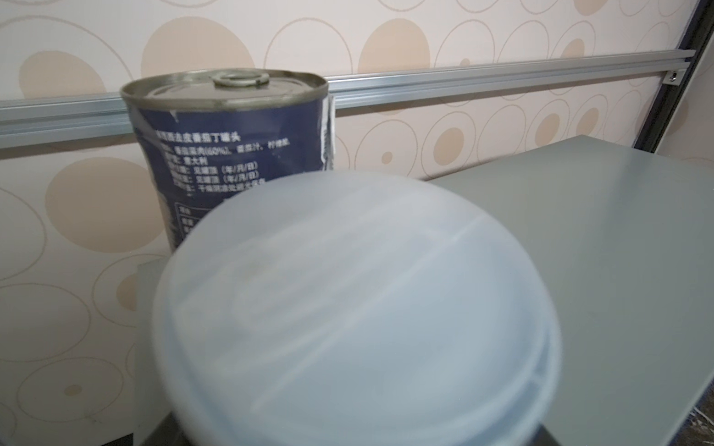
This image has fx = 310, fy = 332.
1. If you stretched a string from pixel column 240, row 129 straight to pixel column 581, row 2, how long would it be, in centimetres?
59.5 centimetres
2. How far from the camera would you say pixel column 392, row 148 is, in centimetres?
43.7 centimetres
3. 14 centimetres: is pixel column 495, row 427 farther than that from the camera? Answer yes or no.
No
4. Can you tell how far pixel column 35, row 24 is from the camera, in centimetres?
22.7 centimetres
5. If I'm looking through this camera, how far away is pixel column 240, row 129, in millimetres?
92 millimetres
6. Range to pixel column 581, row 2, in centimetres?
45.7 centimetres
